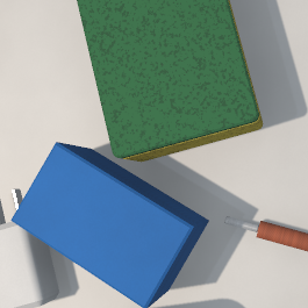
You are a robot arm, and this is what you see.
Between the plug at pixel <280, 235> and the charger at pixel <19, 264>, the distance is 0.135 meters.
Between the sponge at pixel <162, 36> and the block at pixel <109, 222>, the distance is 0.091 meters.
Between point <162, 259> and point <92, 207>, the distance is 0.040 meters.
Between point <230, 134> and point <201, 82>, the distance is 0.035 meters.
